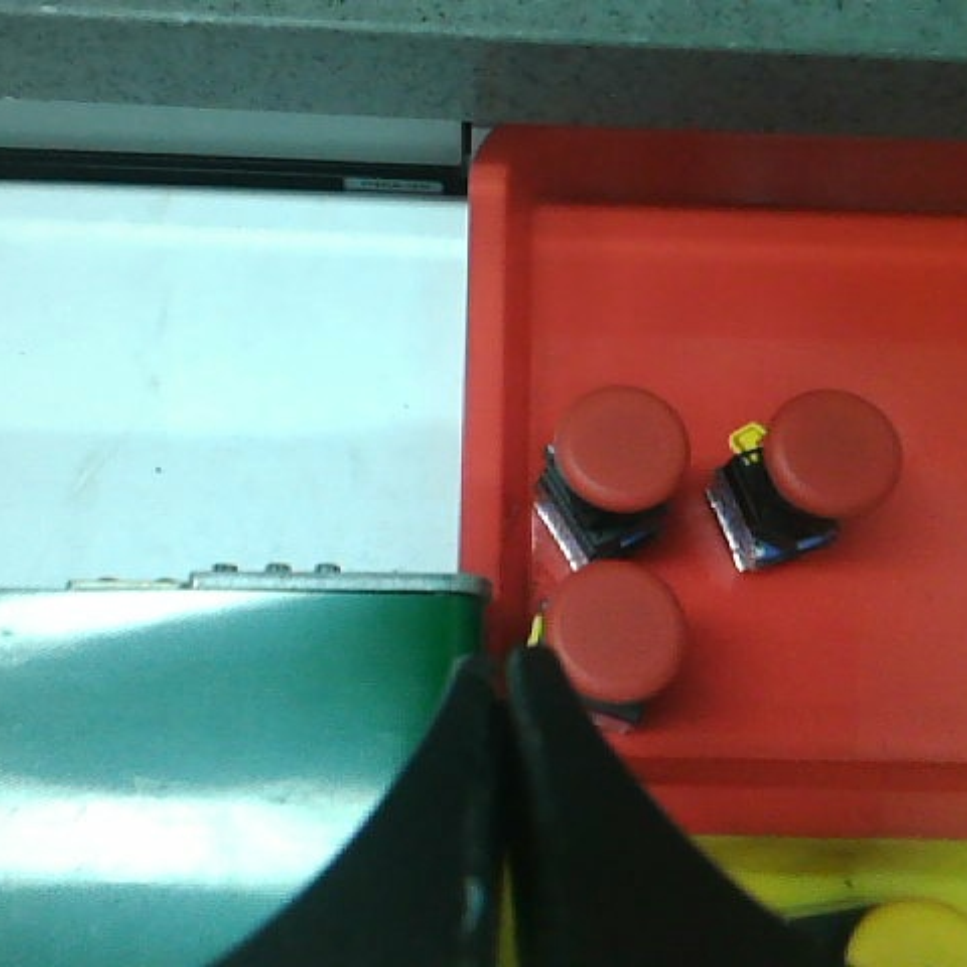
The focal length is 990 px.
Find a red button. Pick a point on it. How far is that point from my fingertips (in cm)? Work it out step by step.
Where the fingertips would meet: pixel (524, 732), depth: about 11.7 cm
Red button: pixel (619, 438), depth: about 27.5 cm
Forward = object depth - fingertip depth = 27.5 - 11.7 = 15.8 cm
Right of the fingertips: about 3.0 cm
Down from the fingertips: about -3.8 cm
Distance = sqrt(forward^2 + right^2 + down^2) = sqrt(15.8^2 + 3.0^2 + (-3.8)^2) = 16.5 cm
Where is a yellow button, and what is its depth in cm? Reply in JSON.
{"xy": [911, 931], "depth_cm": 23.2}
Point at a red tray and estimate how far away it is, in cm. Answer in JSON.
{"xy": [937, 675], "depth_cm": 32.6}
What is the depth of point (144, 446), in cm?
35.1
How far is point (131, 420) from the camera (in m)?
0.35
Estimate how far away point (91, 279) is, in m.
0.38
